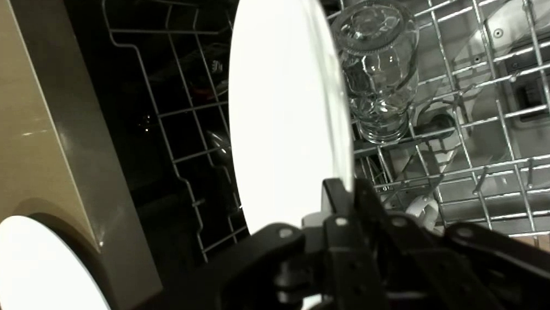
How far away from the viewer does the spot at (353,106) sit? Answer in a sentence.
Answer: Along the camera's viewing axis, the spot at (353,106) is 15.8 in out.
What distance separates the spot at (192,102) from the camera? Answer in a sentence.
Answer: The spot at (192,102) sits 20.7 in from the camera.
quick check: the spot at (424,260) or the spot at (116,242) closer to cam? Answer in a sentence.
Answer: Depth-wise, of the spot at (424,260) and the spot at (116,242), the nearer is the spot at (424,260).
